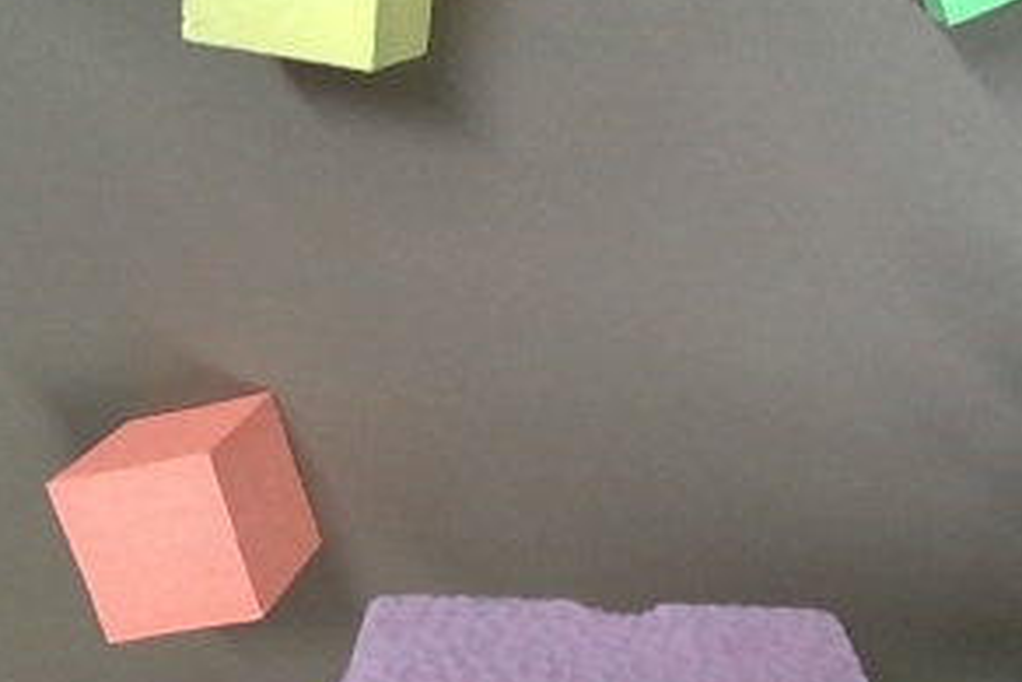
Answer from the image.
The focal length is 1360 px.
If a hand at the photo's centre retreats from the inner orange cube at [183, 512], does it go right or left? right
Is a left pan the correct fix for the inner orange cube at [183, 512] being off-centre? yes
